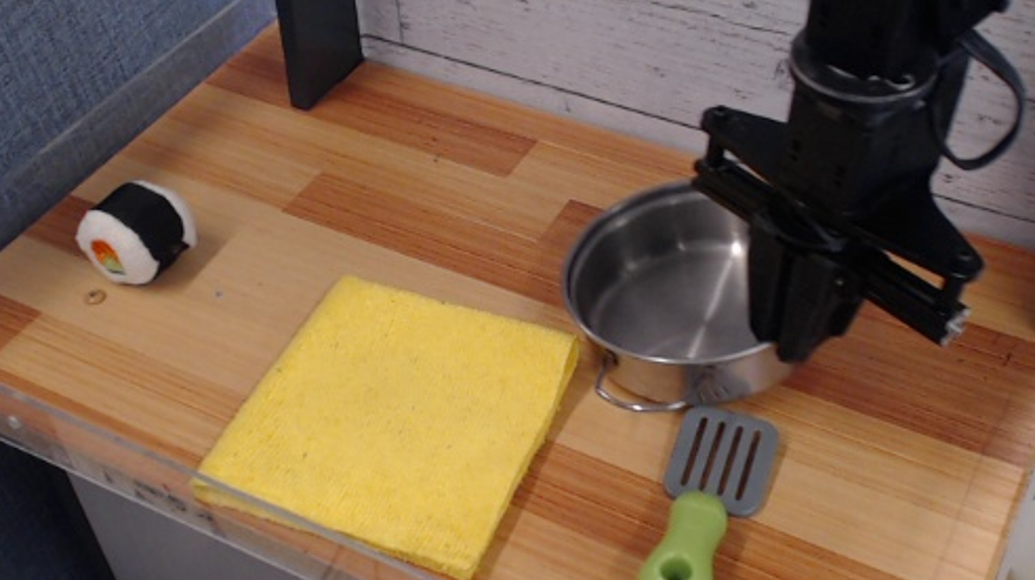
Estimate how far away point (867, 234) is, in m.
0.371
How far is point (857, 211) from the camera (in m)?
0.375
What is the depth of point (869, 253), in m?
0.385
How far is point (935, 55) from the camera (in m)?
0.358
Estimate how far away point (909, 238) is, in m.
0.368
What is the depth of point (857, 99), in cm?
34.2
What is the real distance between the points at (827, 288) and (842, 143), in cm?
4.9
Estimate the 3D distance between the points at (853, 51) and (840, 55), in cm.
0.4
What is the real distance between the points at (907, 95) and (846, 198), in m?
0.037
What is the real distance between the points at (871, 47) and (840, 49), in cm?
1.0
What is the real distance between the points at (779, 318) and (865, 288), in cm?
4.4
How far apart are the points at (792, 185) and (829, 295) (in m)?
0.035
